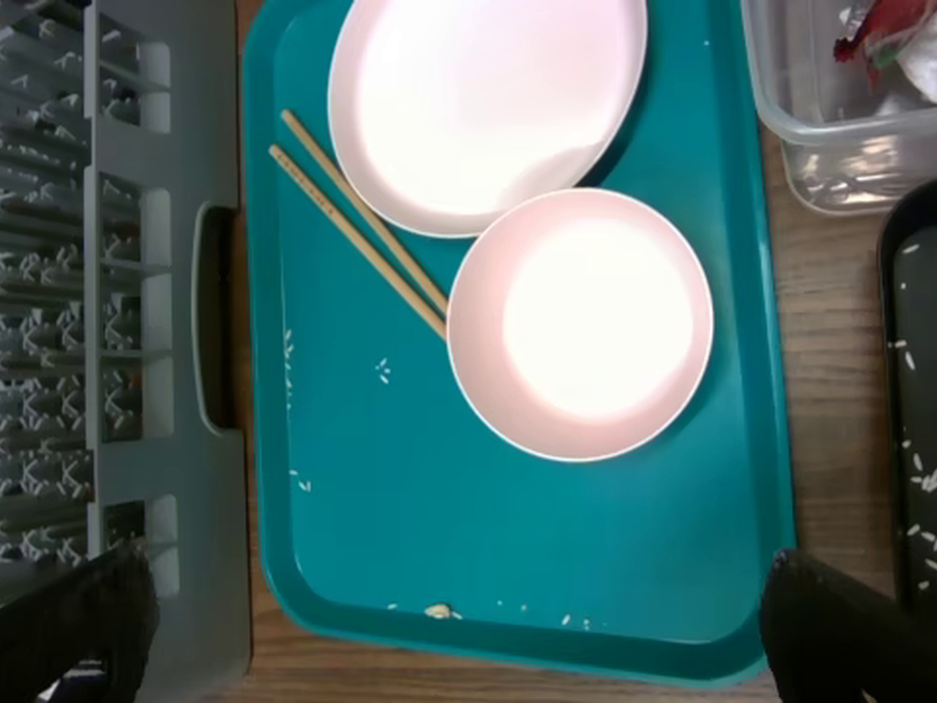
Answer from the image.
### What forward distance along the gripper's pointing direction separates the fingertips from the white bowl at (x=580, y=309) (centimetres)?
about 22.7 cm

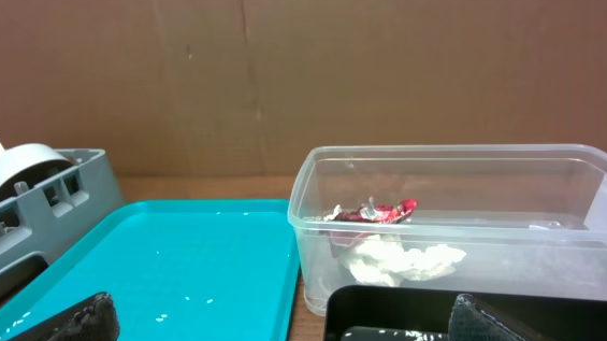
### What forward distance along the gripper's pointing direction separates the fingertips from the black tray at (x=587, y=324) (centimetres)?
about 13.2 cm

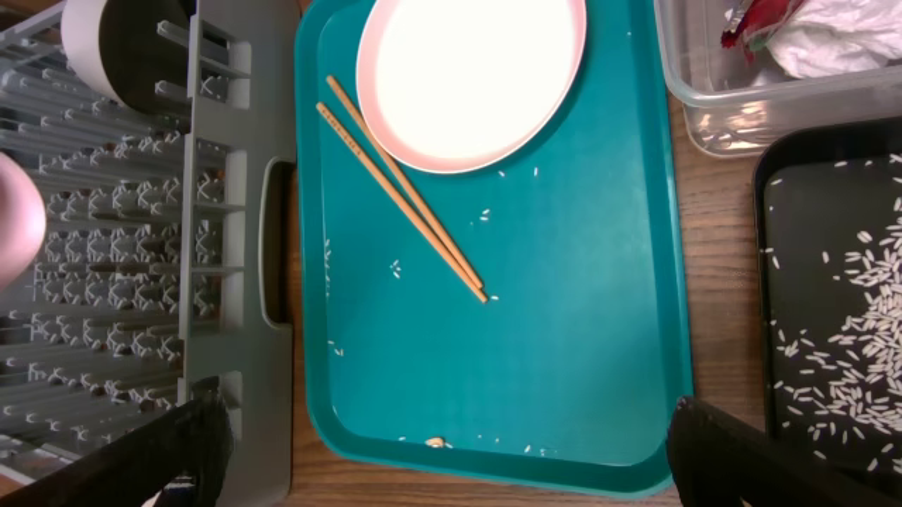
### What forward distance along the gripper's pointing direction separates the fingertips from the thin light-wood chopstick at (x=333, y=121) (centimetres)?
about 35.0 cm

